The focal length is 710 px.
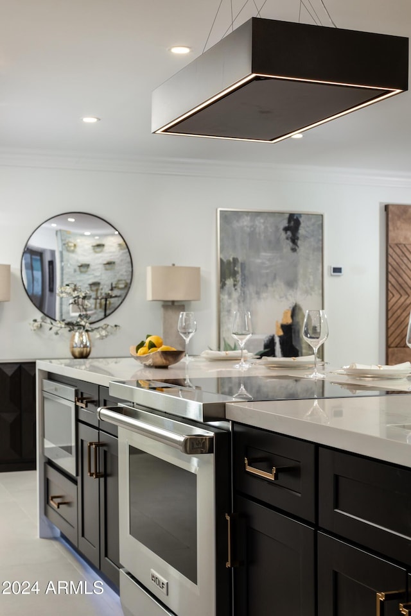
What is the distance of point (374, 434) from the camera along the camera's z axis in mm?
1256

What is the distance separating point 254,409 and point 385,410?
0.30 m

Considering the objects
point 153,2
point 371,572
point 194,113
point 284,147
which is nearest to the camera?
point 371,572

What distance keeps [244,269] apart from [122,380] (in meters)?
4.26

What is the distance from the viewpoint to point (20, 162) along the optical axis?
6098 mm

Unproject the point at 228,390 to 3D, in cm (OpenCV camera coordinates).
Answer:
(7, 24, 205)

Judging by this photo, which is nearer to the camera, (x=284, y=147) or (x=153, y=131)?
(x=153, y=131)

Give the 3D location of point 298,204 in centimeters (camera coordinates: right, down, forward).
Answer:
(91, -102, 697)

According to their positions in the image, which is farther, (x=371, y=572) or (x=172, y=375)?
(x=172, y=375)

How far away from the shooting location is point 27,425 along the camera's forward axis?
225 inches

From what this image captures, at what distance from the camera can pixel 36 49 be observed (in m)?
3.80

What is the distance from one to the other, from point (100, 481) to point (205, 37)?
7.52ft

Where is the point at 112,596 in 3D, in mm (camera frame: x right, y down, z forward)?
(-385, 1189, 2914)

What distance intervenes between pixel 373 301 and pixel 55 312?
3.21m

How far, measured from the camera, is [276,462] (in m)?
1.57

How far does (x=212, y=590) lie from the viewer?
5.79 feet

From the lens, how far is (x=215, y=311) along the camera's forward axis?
6672mm

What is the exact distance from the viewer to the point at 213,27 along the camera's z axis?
3.54 metres

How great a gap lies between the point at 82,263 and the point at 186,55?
107 inches

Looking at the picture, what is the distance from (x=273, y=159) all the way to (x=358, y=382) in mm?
4611

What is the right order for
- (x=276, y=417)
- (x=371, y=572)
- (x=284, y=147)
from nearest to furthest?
(x=371, y=572) < (x=276, y=417) < (x=284, y=147)

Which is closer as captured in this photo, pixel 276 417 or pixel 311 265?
pixel 276 417

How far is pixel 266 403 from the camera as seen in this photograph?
175 centimetres
